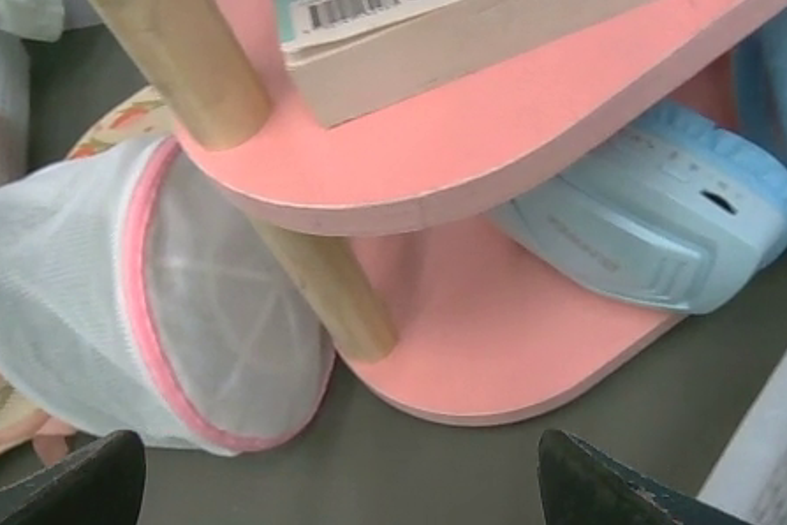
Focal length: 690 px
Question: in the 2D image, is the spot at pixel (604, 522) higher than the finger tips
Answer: No.

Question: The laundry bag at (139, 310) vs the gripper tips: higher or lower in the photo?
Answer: Higher.

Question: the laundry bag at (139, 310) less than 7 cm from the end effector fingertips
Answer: No.

